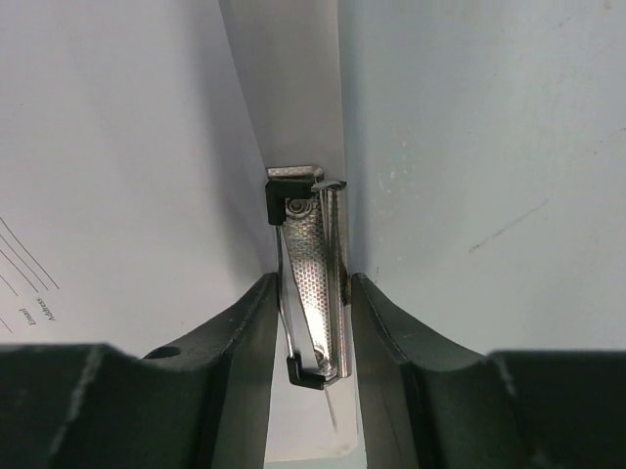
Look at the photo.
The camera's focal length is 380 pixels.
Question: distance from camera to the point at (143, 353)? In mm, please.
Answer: 180 millimetres

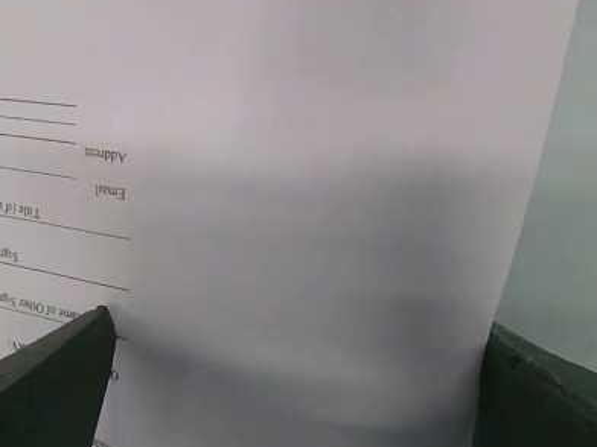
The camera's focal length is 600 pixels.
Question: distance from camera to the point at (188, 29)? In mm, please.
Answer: 146 millimetres

